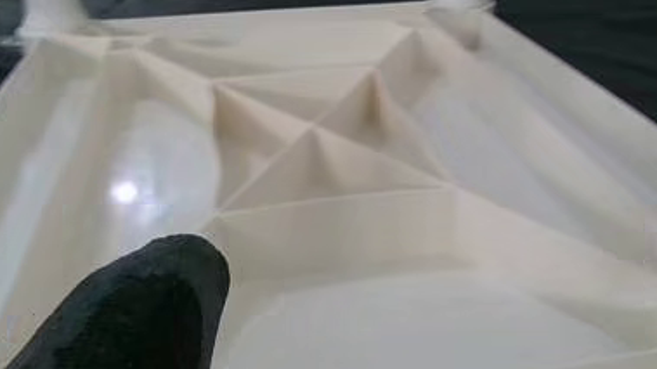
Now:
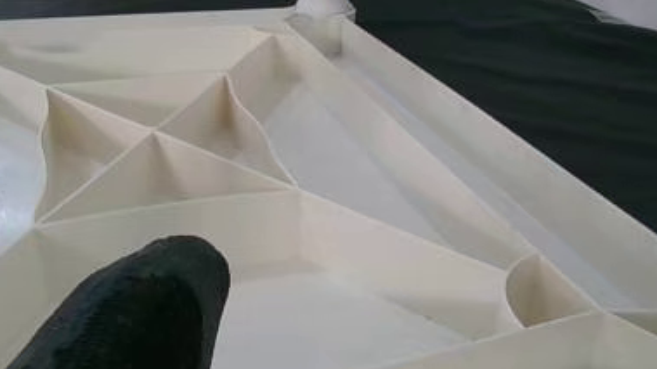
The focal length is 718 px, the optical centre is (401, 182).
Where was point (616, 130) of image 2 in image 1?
out of view
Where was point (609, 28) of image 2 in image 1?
out of view
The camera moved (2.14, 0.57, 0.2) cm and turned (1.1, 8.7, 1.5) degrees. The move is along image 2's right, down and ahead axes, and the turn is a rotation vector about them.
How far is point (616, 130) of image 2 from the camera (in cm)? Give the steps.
In image 1: out of view, so can't triangulate
Depth ≈ 47.7 cm
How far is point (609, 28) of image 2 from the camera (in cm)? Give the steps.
In image 1: out of view, so can't triangulate
Depth ≈ 68.9 cm
